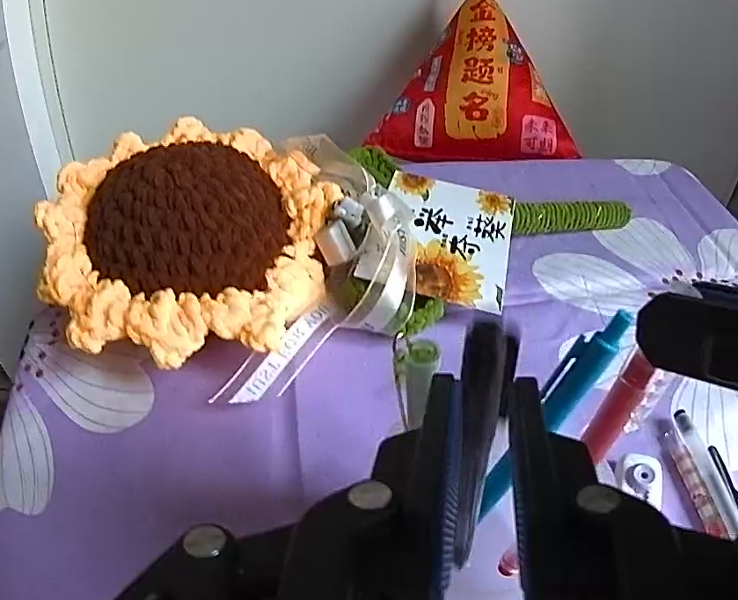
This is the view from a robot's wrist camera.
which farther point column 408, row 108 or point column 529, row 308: point column 408, row 108
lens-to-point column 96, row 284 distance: 28.1 centimetres
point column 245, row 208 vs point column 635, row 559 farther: point column 245, row 208
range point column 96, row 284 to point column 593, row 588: 29.0 centimetres
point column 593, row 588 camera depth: 6.5 centimetres
